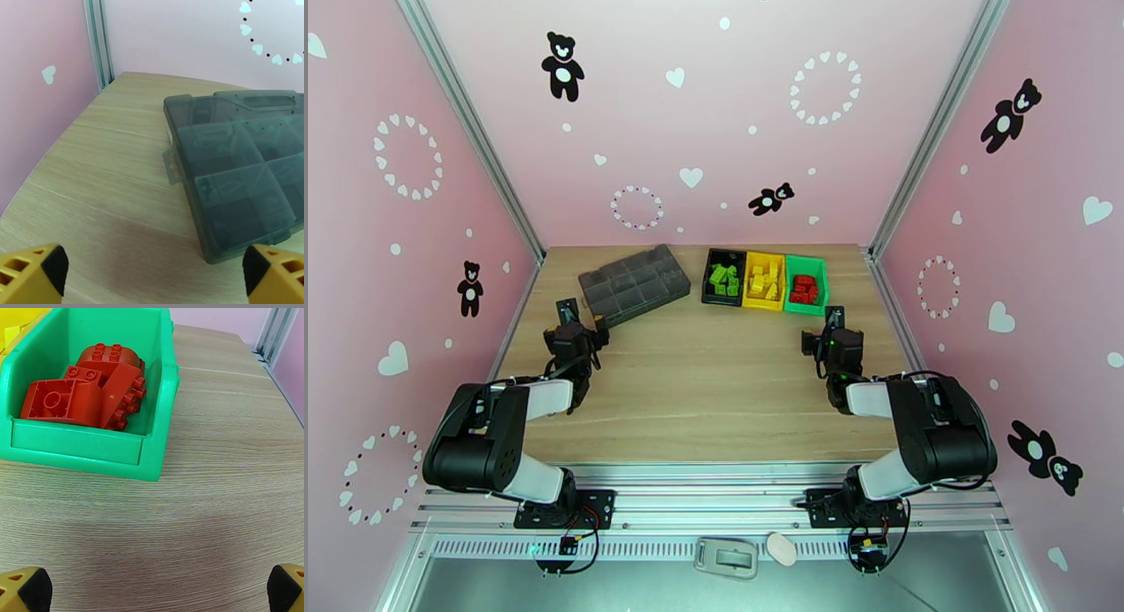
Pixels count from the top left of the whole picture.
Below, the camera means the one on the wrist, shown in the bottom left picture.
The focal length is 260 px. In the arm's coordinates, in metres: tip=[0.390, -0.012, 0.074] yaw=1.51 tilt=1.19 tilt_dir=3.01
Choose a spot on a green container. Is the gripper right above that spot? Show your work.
Green container: at (81, 449)
Where the gripper would land: (142, 606)
Offset right in the image ≈ -0.045 m
Offset up in the image ≈ 0.084 m
Image right, in the arm's axes = (cos(yaw), sin(yaw)) = (cos(1.51), sin(1.51)) = (0.061, 0.998)
Image up, in the arm's axes = (-sin(yaw), cos(yaw)) = (-0.998, 0.061)
Move = offset right × image right + offset up × image up = -0.045 × (0.061, 0.998) + 0.084 × (-0.998, 0.061) = (-0.087, -0.040) m
Target = tip + move = (0.390, -0.012) + (-0.087, -0.040) = (0.303, -0.052) m
Distance to move = √((-0.087)² + (-0.040)²) = 0.096 m
Lined up (within 0.02 m)? 0.096 ≥ 0.02, so no
